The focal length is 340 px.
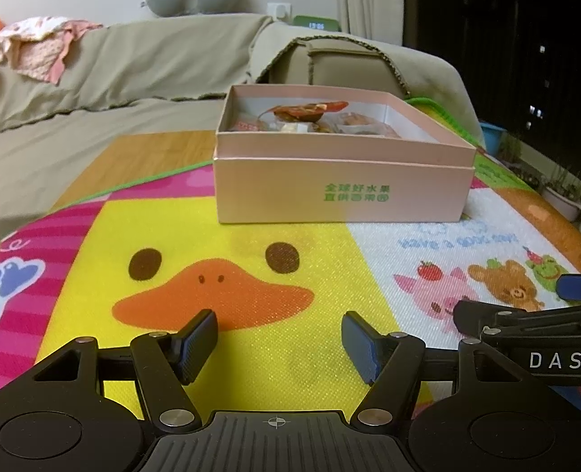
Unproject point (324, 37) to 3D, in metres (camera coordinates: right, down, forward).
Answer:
(0.055, -0.308, 0.456)

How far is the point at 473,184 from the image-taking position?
32.4 centimetres

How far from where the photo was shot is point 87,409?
5.4 cm

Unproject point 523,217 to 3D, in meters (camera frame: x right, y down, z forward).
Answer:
(0.232, -0.019, 0.276)

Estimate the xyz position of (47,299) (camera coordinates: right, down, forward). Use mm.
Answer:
(-143, 38, 158)

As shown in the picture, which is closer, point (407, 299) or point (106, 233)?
point (407, 299)

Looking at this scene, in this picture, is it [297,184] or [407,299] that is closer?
[407,299]

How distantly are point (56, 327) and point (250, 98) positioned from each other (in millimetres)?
315

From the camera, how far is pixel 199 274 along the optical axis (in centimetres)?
19.4

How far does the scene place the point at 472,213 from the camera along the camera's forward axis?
0.903 ft

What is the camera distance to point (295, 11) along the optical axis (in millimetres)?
1050

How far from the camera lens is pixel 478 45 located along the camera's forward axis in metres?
2.322

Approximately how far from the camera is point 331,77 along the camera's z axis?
0.428 m

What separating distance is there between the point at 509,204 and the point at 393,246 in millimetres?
174

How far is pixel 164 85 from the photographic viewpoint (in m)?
0.889

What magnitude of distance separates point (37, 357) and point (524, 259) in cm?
33.3

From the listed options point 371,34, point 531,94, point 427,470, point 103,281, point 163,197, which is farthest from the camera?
point 531,94

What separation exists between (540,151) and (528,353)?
100.71 inches

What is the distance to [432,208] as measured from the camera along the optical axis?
248 millimetres

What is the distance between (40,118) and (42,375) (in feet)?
3.732

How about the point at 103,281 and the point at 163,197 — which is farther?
the point at 163,197

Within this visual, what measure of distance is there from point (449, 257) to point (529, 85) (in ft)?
9.062

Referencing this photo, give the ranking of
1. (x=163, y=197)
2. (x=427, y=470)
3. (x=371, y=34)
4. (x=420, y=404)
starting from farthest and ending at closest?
(x=371, y=34)
(x=163, y=197)
(x=420, y=404)
(x=427, y=470)
